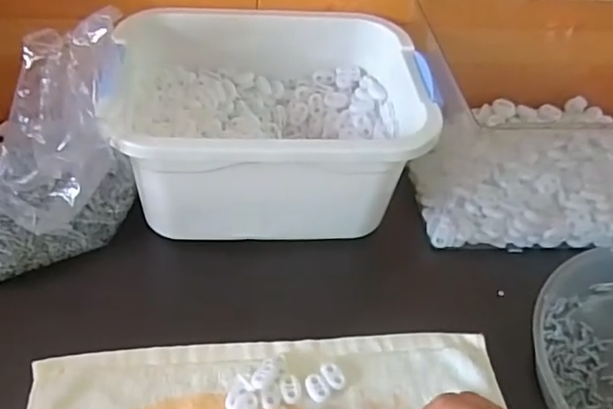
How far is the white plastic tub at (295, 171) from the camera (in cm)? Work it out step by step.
Endpoints: (106, 119), (443, 119)
True size: about 29.1 cm
Apparent size = 443 - 106 = 337 px
Focal length: about 560 px
Distance = focal length * true size / apparent size = 560 * 29.1 / 337 = 48.4 cm
